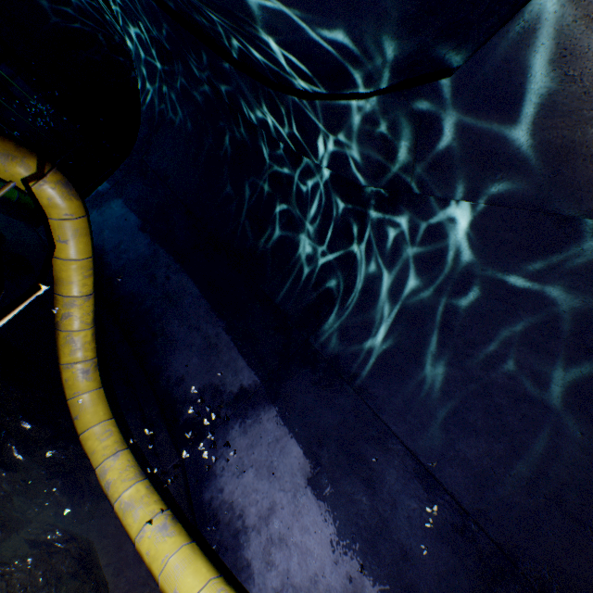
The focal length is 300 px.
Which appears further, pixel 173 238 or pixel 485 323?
pixel 173 238

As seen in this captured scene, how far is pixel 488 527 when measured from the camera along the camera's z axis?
2219mm

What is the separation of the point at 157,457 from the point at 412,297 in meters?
4.15

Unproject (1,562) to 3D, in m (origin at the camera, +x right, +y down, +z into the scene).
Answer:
(-2.33, 2.10, 2.34)

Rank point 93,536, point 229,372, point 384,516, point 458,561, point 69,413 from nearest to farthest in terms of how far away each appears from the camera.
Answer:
1. point 458,561
2. point 384,516
3. point 93,536
4. point 69,413
5. point 229,372

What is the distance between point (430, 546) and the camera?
2361 millimetres

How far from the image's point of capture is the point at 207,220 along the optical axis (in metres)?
6.04

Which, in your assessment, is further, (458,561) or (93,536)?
(93,536)

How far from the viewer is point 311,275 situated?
4.54m

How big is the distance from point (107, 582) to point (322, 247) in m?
4.38

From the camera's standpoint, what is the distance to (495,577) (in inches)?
82.2

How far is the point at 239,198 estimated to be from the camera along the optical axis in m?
5.59

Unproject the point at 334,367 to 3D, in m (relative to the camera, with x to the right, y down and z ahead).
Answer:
(0.49, 0.93, 3.88)

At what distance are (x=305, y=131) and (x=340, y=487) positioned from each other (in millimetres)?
3799

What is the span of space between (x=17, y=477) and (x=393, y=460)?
12.1ft

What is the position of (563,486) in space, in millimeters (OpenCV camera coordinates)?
(1807, 1287, 2004)

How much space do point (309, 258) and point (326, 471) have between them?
2.84 m

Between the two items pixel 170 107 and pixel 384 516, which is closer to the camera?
pixel 384 516

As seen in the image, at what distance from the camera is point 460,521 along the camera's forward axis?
7.66 ft

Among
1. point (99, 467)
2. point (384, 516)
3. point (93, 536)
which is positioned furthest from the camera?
point (99, 467)

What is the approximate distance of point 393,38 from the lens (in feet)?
5.76

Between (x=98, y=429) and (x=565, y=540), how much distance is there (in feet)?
14.9

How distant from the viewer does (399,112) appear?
2062mm
